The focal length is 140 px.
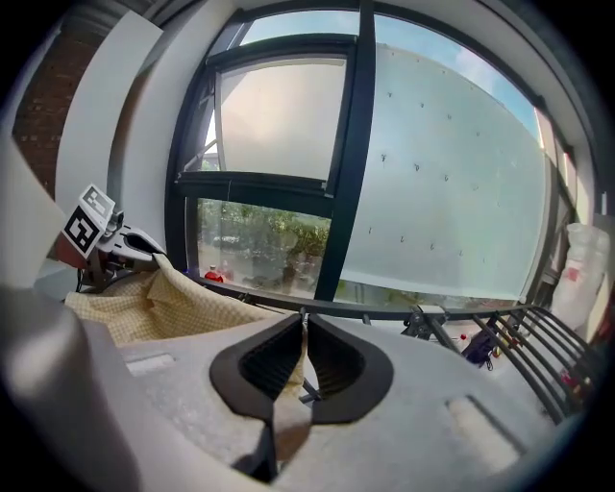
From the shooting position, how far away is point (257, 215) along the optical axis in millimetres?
670

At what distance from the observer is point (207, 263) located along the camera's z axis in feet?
2.680

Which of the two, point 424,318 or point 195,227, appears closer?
point 424,318

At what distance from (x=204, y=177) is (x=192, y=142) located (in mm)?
310

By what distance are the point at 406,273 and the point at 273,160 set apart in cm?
84.0

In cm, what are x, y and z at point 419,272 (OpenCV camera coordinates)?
(52.6, 13.8, 56.1)

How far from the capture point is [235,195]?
0.565 meters

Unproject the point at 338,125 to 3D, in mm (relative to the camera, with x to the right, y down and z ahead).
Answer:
(122, -421, 434)

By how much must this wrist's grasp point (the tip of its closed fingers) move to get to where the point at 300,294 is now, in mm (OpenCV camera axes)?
(-16, 212, 608)

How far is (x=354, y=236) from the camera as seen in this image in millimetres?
588

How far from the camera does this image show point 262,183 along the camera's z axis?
0.527m

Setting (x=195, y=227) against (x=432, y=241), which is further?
(x=195, y=227)

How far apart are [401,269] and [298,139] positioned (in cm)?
76.4

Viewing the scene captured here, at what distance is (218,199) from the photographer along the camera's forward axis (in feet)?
1.874

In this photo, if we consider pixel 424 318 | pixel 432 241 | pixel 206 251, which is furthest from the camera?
pixel 206 251

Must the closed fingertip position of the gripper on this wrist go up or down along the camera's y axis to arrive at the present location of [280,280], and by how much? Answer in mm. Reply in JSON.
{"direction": "down", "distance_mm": 140}

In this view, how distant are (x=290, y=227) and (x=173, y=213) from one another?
0.696 meters

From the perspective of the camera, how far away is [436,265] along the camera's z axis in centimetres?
53.5

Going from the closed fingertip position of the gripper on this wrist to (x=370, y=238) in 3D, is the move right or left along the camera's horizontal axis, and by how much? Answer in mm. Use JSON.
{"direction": "right", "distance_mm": 281}

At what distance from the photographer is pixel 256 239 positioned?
70.2 cm

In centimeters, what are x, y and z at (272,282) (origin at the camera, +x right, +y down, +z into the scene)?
(-17.0, 21.3, 73.9)

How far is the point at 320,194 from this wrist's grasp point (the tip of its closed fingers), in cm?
45.4

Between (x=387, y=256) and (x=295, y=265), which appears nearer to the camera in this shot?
(x=387, y=256)

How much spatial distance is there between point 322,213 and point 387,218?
27.5 cm

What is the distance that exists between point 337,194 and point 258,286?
61.6 cm

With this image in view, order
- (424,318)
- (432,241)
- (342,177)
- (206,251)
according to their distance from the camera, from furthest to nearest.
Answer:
(206,251), (432,241), (342,177), (424,318)

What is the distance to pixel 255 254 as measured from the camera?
72.1 cm
